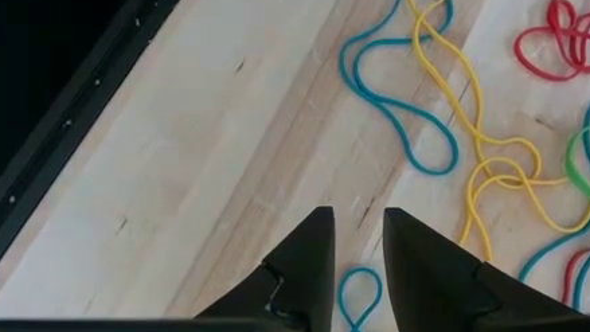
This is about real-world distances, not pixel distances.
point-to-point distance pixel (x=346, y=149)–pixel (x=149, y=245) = 10.3 cm
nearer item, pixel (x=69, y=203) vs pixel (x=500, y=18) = Pixel (x=69, y=203)
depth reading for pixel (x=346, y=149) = 22.1 cm
